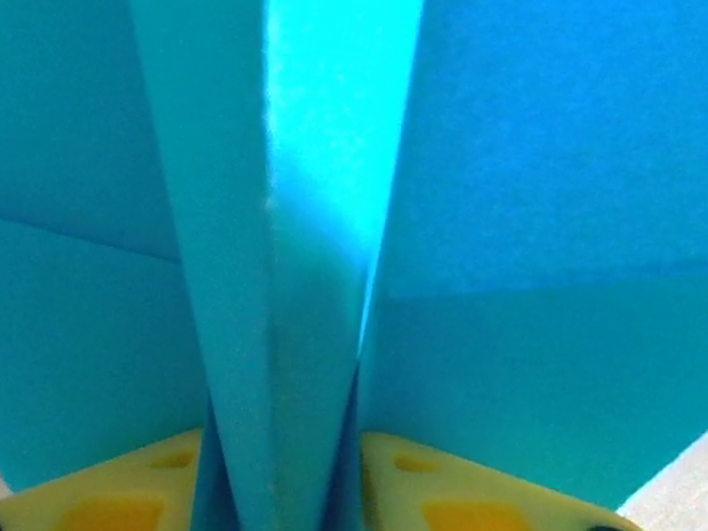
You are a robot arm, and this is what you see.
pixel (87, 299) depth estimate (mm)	89
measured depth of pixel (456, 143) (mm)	83
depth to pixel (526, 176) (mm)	85
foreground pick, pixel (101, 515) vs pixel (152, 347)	pixel (101, 515)
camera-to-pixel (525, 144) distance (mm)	84
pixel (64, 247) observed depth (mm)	87
